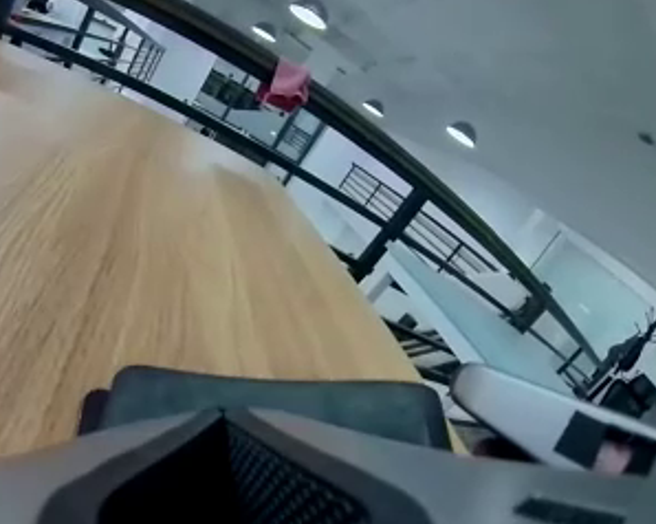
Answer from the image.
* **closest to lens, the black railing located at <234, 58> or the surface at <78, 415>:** The surface at <78, 415>
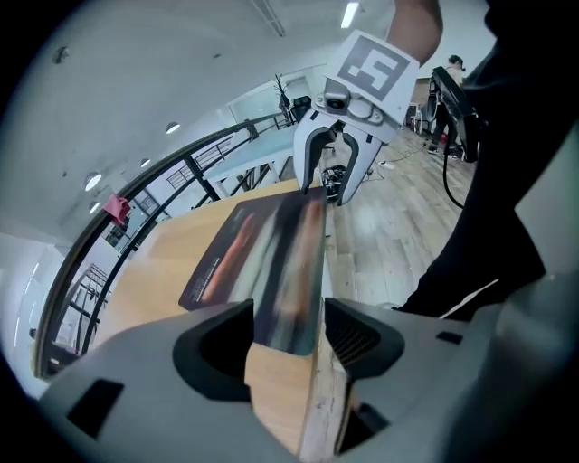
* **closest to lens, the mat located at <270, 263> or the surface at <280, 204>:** The mat located at <270, 263>
